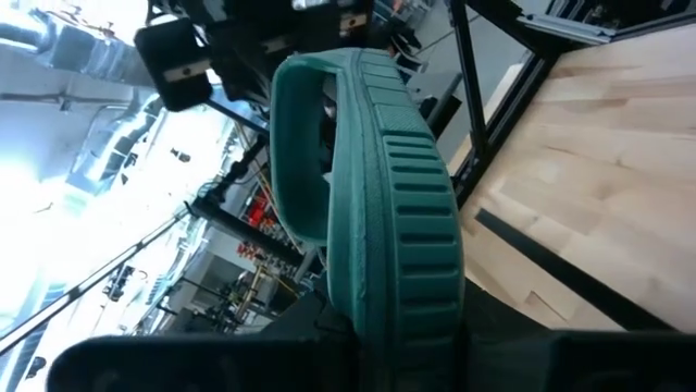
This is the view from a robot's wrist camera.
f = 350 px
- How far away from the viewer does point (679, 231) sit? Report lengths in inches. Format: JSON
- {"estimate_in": 12.4}
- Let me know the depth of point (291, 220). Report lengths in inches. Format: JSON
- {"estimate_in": 5.9}
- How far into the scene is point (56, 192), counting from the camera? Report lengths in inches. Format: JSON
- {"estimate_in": 118.6}
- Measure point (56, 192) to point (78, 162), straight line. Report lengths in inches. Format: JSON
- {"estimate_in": 12.1}
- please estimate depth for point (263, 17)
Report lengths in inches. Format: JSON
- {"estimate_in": 10.3}
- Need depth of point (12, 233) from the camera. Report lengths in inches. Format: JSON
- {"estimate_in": 109.2}
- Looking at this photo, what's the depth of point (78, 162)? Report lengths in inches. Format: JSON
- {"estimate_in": 121.2}
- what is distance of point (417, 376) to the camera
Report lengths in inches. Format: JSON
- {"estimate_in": 2.6}
